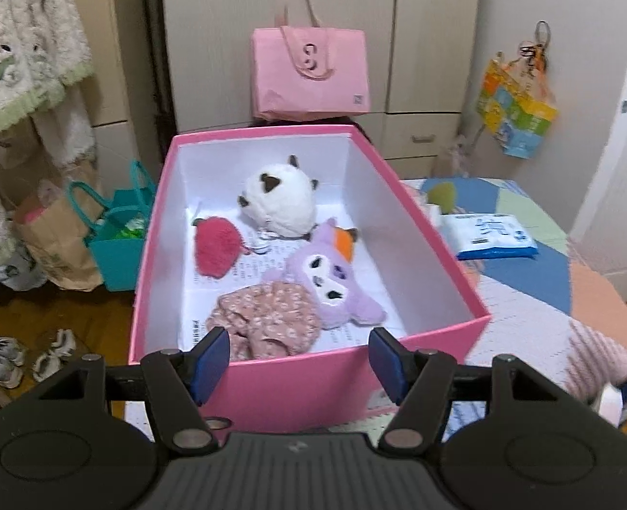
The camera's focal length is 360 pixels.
Input: Looking at this photo, is the surface at (101, 178) or the quilt at (531, 282) farther from where the picture was taken?
Output: surface at (101, 178)
Input: What distance separates the quilt at (531, 282) from the surface at (488, 23)? Give it in inches. Just the number.
Output: 43.0
Input: Need to know the nearer one: the surface at (277, 264) or the surface at (529, 67).
Output: surface at (277, 264)
Input: Report the depth value at the surface at (49, 294). Give it in inches. Just the number.
Output: 43.5
Input: How far does the camera sit from the surface at (378, 92)? Give it in inches. Just the number.
Output: 43.4
Input: Need depth of the surface at (488, 23) from the camera. Give it in inches. Just the number.
Output: 38.0
Input: Depth estimate for the surface at (401, 60), please. Give it in inches. Just the number.
Output: 41.1
